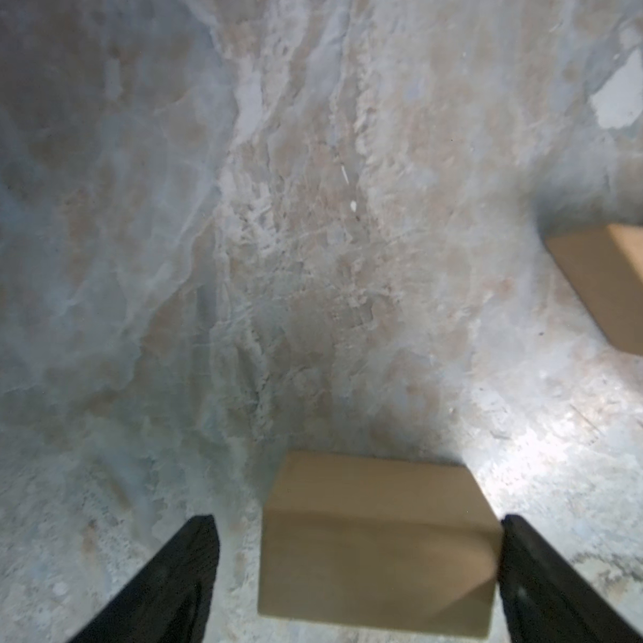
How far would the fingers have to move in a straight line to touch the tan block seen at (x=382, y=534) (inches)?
approx. 0.5 inches
